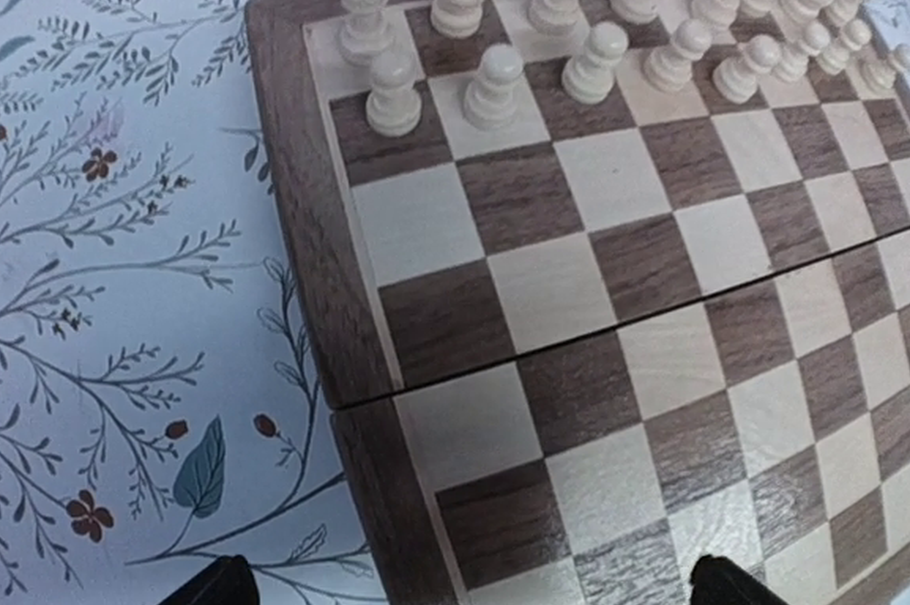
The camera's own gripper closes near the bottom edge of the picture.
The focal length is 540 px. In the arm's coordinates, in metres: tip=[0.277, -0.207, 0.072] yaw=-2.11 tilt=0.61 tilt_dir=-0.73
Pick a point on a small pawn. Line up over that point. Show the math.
Small pawn: at (735, 76)
Going straight down, the gripper lands at: (451, 540)
Error right in the picture ≈ 0.096 m
Error up in the picture ≈ 0.146 m
Picture right, in the arm's axes = (cos(yaw), sin(yaw)) = (cos(-2.11), sin(-2.11)) = (-0.513, -0.858)
Picture up, in the arm's axes = (-sin(yaw), cos(yaw)) = (0.858, -0.513)
Move = error right × picture right + error up × picture up = 0.096 × (-0.513, -0.858) + 0.146 × (0.858, -0.513) = (0.076, -0.157) m
New position = tip + move = (0.277, -0.207) + (0.076, -0.157) = (0.353, -0.364) m
Distance to move = √(0.076² + (-0.157)²) = 0.174 m
Lined up to begin with (within 0.02 m)? 0.174 ≥ 0.02, so no
